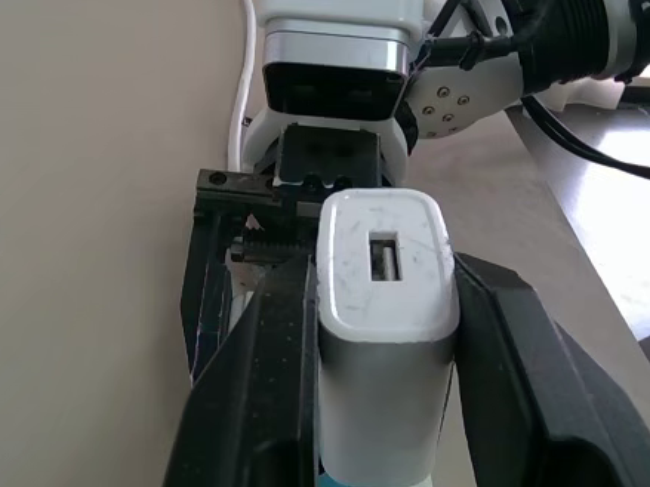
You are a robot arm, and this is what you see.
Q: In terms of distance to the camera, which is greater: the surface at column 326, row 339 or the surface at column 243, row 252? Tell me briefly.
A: The surface at column 243, row 252, I'd say.
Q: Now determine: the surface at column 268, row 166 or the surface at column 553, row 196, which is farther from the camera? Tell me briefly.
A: The surface at column 553, row 196 is further away.
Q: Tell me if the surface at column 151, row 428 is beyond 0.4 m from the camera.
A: No.
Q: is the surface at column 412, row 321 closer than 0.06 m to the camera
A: No.
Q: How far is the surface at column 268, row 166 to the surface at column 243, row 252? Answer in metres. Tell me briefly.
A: About 0.033 m apart.
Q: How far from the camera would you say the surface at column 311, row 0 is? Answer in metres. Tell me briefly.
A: About 0.153 m from the camera.
